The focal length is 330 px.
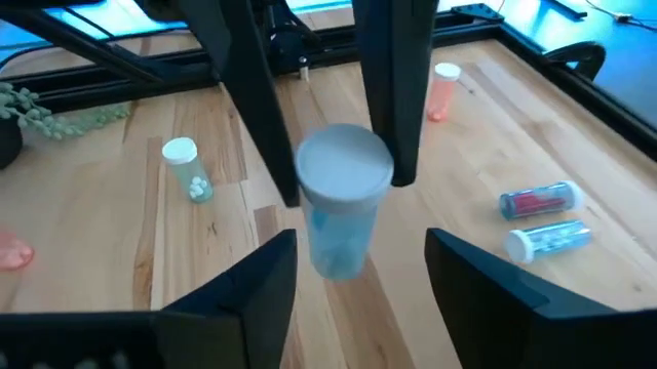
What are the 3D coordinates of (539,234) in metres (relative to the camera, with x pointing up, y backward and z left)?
(-0.040, -0.270, -0.166)

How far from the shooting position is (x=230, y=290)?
6.6cm

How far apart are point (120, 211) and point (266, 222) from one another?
14.0cm

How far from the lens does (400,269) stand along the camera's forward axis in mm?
271

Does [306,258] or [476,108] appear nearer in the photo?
[306,258]

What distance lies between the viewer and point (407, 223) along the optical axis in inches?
11.76

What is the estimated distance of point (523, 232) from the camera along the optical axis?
0.264 metres

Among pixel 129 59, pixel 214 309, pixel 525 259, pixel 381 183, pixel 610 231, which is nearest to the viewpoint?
pixel 214 309

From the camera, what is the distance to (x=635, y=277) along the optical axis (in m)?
0.265

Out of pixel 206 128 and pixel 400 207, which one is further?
pixel 206 128

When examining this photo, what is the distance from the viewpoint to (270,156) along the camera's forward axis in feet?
0.309

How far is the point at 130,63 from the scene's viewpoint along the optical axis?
0.395 metres

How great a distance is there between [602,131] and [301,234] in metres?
0.359

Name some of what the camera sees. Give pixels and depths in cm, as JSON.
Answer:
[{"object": "blue bottle", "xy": [341, 200], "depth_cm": 8.3}, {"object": "green-tinted bottle", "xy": [185, 168], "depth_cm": 28.2}]

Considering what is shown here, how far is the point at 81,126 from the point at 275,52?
0.246 m

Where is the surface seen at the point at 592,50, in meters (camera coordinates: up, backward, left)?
(0.174, -0.426, -0.333)

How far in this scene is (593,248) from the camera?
0.282m

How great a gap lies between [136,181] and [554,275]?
1.286ft
